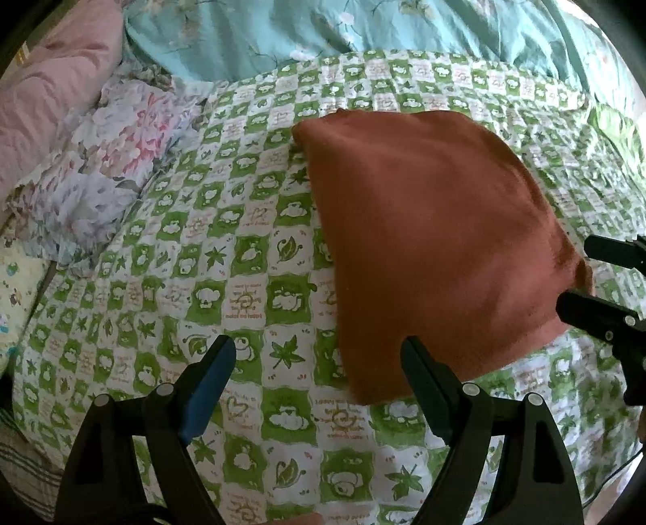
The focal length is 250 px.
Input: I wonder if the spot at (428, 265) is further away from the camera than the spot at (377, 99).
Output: No
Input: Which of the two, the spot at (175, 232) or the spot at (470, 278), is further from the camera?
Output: spot at (175, 232)
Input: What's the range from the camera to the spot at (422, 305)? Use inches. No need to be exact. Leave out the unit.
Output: 6
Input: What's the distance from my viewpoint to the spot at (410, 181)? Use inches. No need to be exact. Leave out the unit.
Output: 7
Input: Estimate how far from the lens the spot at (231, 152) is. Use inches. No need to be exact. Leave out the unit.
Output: 13
